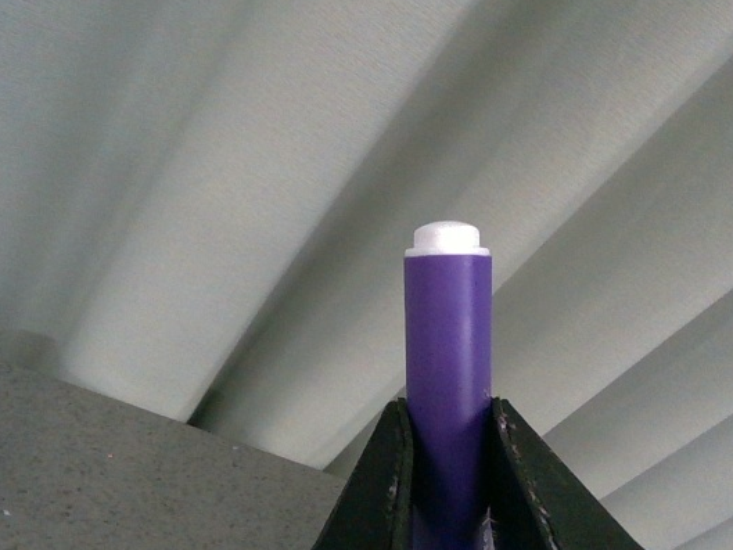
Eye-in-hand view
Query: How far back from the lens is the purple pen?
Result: 87 millimeters
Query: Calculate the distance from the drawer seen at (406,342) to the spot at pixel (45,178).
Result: no drawer in view
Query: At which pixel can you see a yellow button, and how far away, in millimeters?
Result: no yellow button in this image
